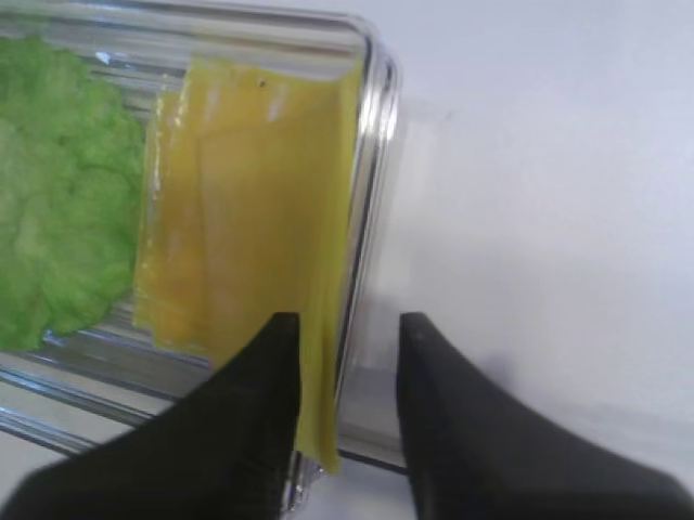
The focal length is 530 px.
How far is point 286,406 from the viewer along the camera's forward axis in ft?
0.334

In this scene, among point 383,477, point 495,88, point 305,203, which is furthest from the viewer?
point 383,477

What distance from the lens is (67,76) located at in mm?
194

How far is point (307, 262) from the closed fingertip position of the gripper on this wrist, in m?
0.046

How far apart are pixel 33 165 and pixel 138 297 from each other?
0.217 ft

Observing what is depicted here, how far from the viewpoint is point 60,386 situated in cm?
21.3

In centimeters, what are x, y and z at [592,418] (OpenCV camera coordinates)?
(8.4, 6.0, 18.4)

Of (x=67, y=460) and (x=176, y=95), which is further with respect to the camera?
(x=176, y=95)

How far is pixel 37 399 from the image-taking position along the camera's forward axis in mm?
225

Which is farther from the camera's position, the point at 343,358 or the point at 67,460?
the point at 343,358

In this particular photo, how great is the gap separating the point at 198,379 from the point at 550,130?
0.157 m

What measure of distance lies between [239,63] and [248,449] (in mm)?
143

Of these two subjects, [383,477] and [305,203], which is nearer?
[305,203]

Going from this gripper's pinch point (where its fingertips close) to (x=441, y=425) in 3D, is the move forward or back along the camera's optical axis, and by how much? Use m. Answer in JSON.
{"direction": "back", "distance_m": 0.048}

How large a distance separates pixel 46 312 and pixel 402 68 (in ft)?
0.533

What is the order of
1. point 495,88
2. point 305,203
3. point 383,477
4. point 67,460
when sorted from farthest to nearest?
point 383,477 > point 495,88 > point 305,203 > point 67,460

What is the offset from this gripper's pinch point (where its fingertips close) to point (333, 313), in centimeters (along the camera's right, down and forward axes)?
(-0.4, -0.5, 3.0)

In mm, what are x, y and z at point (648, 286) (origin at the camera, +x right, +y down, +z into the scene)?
(99, 14, 176)

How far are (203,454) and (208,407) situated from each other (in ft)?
0.049

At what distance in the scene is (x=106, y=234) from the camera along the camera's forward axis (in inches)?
7.81

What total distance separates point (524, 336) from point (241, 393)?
133mm

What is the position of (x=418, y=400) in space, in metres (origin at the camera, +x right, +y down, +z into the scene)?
(0.012, 0.028, 0.095)

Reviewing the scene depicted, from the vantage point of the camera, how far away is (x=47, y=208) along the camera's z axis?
201mm

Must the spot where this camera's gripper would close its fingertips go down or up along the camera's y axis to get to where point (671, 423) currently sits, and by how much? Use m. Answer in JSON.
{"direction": "down", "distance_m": 0.035}

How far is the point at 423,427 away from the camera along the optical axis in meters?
0.090

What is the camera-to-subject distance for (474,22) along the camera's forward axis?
0.185 m

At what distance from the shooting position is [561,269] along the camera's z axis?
183 mm
